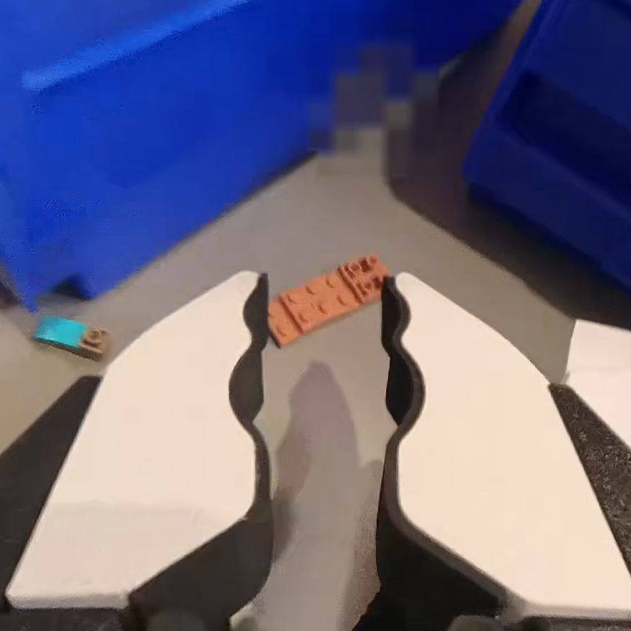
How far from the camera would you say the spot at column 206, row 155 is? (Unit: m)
The spot at column 206, row 155 sits about 0.167 metres away.

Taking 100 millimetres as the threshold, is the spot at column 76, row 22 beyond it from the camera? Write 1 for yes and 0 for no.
1

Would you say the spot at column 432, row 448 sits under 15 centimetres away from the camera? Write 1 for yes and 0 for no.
1

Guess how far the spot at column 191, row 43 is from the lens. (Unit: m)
The depth is 0.120 metres.

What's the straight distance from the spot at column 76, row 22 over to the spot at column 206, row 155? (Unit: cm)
Around 13.1 centimetres, point to point.

